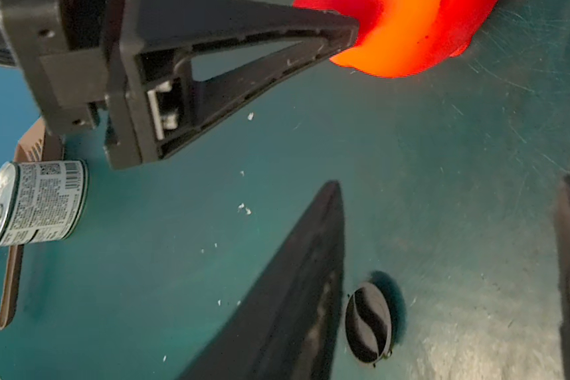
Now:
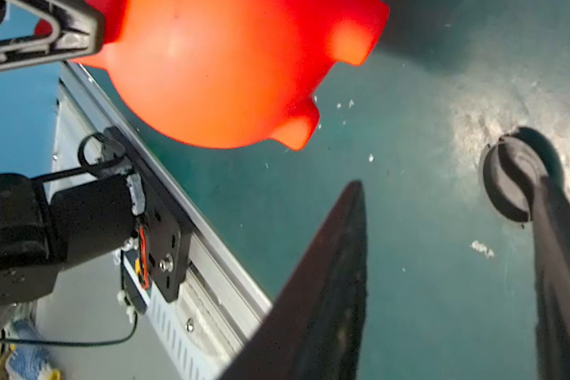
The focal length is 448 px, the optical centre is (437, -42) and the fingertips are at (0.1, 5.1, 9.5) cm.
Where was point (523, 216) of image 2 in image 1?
[377, 356]
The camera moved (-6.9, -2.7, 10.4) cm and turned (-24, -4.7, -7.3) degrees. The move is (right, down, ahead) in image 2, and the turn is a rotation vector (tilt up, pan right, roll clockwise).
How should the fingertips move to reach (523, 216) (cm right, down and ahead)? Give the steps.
In image 1: (377, 356)
Lens distortion: small
Corrected for the turn = (377, 356) rotated by (24, 4.7, 7.3) degrees = (395, 93)
Shift in x = 395 − 523 = -128 px
Pixels from centre = 395 − 437 = -42 px
Depth = (focal length × move right − pixels from centre × move ahead) ÷ shift = (448 × (-6.9) − (-42) × 10.4) ÷ (-128) = (-3091.2 − (-436.8)) ÷ (-128) = -2654.4 ÷ (-128) = 20.7 cm
Right of the camera ≈ 3.9 cm
Down from the camera ≈ 11.2 cm
Offset = (right, down, depth) − fingertips = (3.9, 11.2, 20.7) − (0.1, 5.1, 9.5) = (3.8, 6.1, 11.2) cm
Between the fingers? no
